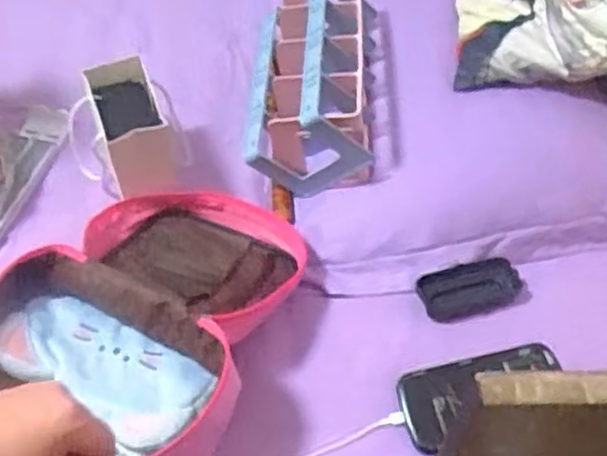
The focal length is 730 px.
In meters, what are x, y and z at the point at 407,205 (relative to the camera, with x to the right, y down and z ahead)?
(0.125, -0.027, 0.864)

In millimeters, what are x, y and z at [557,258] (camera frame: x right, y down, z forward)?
(298, 35, 849)

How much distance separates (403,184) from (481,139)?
0.385 feet

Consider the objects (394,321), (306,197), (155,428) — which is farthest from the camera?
(306,197)

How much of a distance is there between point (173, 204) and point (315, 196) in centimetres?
17.2

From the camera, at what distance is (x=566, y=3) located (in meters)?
0.833

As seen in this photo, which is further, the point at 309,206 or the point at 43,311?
the point at 309,206

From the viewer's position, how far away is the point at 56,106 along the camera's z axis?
98.9cm

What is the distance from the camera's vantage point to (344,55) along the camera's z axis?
0.842m

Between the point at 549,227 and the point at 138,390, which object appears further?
the point at 549,227

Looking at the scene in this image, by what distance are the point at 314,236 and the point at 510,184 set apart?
243mm

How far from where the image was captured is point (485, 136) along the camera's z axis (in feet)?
2.930

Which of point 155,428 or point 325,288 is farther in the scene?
point 325,288

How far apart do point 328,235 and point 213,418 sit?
29.9 cm

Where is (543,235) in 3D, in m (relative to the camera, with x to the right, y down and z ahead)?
(0.271, 0.008, 0.815)

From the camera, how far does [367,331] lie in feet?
2.617

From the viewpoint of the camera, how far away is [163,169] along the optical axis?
3.049 ft

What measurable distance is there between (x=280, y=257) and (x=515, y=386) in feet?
1.752

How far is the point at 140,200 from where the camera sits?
2.850 feet

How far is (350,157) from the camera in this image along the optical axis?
0.848 m

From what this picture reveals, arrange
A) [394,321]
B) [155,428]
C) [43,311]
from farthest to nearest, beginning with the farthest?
[394,321]
[43,311]
[155,428]

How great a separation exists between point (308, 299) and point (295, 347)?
0.063 m

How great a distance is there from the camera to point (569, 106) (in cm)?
86.1
